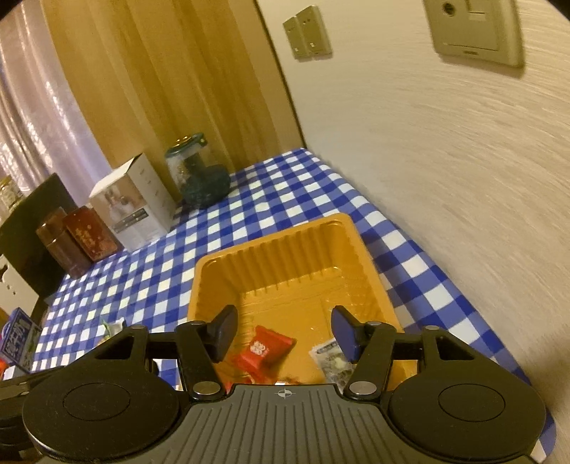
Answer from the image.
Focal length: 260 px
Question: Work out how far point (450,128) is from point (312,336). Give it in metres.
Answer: about 0.262 m

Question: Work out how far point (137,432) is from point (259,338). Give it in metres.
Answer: about 0.253 m

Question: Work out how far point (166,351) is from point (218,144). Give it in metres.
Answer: about 0.653 m

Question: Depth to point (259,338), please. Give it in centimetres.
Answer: about 28.3 cm

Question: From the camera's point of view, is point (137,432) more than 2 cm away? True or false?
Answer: true

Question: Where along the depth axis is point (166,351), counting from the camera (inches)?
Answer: about 3.2 in

